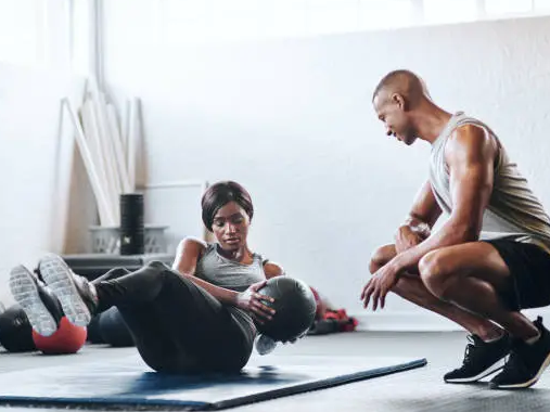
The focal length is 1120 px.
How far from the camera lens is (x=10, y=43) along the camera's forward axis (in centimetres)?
751

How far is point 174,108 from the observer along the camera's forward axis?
8001 millimetres

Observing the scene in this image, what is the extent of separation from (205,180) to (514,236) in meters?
4.41

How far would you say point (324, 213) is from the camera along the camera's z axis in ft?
25.0

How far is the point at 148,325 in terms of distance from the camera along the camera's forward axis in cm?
383

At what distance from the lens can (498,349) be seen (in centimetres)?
383

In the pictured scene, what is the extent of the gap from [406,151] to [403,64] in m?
0.58

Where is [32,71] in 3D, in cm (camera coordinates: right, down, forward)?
(-161, -90, 743)

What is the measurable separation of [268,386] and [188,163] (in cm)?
444

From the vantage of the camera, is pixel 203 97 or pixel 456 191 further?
pixel 203 97

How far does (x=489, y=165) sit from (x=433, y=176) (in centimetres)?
27

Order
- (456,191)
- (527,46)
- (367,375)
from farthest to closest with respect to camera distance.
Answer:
1. (527,46)
2. (367,375)
3. (456,191)

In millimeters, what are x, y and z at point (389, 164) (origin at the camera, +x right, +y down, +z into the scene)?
(763, -277, 7454)

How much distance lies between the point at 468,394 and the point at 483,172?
2.32 feet

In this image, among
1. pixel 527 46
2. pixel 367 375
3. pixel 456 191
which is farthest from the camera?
pixel 527 46

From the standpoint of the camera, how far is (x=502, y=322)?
3.67 meters

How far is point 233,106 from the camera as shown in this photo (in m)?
7.85

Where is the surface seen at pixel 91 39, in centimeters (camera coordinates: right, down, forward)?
(-135, -122, 823)

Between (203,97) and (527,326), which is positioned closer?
(527,326)

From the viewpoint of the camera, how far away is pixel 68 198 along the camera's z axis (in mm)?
7813

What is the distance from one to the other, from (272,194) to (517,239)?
4.13 meters

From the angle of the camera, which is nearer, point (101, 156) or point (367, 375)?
point (367, 375)

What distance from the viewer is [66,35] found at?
808 centimetres
